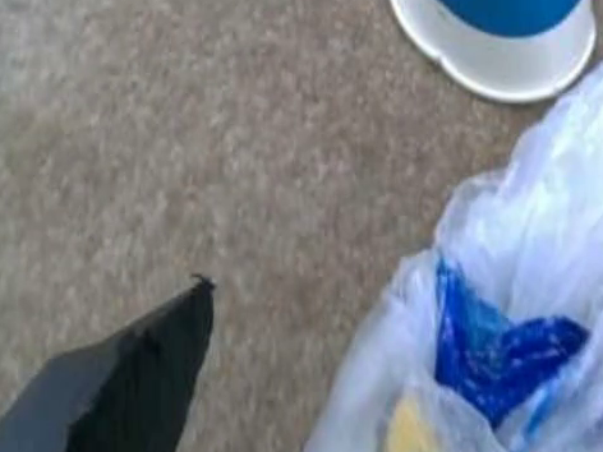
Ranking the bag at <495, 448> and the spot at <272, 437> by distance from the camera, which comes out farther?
the spot at <272, 437>
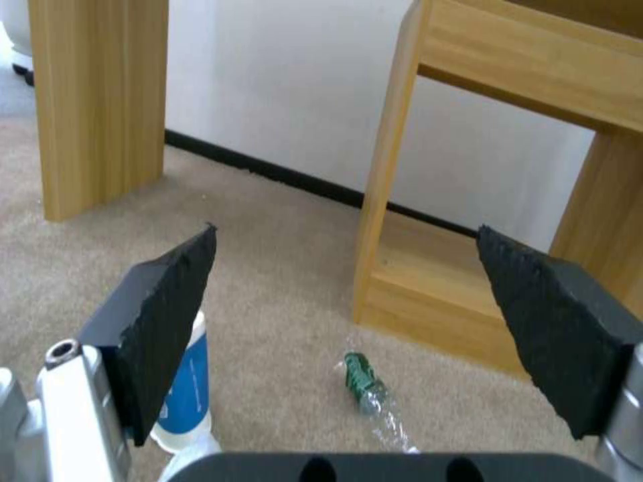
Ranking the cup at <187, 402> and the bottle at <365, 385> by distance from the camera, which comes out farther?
the bottle
